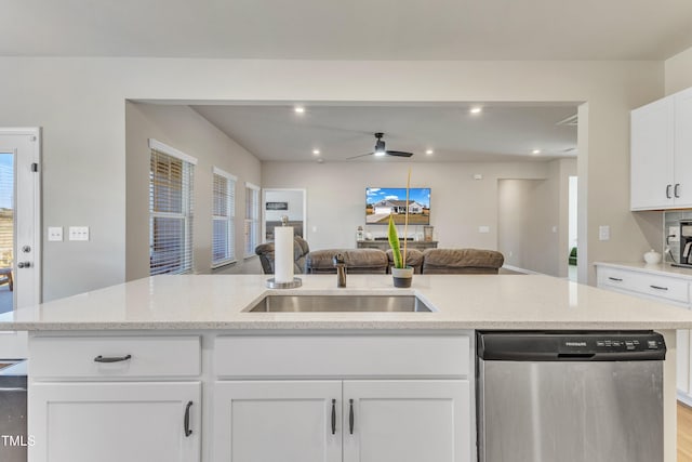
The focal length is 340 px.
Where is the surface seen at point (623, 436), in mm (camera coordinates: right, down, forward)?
(902, 668, 1103)

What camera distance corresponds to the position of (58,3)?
206cm

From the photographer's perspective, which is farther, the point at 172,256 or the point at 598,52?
the point at 172,256

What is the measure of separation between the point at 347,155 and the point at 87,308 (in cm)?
542

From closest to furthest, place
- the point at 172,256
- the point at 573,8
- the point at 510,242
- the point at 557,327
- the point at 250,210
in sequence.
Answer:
the point at 557,327 < the point at 573,8 < the point at 172,256 < the point at 250,210 < the point at 510,242

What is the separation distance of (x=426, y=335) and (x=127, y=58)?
308cm

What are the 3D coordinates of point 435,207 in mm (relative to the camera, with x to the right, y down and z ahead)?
(1866, -498, 7090)

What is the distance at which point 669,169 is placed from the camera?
252 cm

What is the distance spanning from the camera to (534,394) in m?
1.11

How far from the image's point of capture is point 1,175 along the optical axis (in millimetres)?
2635

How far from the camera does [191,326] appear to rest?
3.62 feet

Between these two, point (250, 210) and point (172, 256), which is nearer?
point (172, 256)

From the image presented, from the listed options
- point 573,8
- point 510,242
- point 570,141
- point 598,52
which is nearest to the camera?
point 573,8

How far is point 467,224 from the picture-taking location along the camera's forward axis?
7090 mm

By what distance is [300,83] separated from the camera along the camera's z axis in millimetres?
2752

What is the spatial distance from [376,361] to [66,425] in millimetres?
1037

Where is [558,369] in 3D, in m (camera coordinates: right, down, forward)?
(0.70, 0.45, 1.11)

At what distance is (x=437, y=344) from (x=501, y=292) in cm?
60

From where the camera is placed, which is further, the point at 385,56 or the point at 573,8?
the point at 385,56

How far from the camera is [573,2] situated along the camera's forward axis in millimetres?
2018

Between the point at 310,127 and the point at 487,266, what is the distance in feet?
9.21

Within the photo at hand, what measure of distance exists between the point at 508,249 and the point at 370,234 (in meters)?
3.43

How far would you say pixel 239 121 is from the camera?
14.1ft
